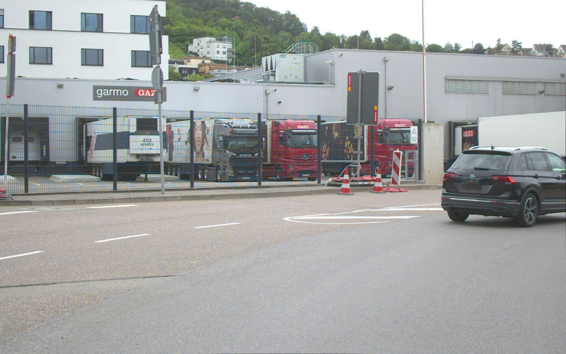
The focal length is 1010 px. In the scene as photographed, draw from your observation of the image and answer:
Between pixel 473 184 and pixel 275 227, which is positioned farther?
pixel 473 184

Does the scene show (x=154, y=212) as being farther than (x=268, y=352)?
Yes

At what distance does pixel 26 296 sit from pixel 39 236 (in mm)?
5576

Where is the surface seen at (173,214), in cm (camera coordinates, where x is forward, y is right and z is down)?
(2030, -217, 83)

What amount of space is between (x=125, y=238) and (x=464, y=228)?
7352mm

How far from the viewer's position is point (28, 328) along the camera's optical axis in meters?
8.45

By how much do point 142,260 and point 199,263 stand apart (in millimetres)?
752

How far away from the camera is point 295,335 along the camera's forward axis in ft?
28.3

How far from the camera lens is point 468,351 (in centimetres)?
823

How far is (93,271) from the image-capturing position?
1209 centimetres

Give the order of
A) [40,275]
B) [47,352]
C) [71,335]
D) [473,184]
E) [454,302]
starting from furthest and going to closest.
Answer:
1. [473,184]
2. [40,275]
3. [454,302]
4. [71,335]
5. [47,352]

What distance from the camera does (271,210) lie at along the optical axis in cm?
2264

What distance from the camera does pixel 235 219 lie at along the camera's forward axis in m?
20.0

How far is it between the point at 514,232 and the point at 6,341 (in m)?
13.1

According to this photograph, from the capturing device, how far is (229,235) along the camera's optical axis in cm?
1680

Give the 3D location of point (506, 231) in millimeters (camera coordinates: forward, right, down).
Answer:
(19227, 4298, 1101)

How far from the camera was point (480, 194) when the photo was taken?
66.0 ft

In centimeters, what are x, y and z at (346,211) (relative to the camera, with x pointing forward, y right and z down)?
(2319, 150, 86)

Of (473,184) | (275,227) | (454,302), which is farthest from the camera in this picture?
(473,184)

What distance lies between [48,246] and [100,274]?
2.96 meters

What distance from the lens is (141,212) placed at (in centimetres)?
2089

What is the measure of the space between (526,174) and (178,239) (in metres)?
7.82

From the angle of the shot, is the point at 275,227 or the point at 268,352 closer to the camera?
the point at 268,352
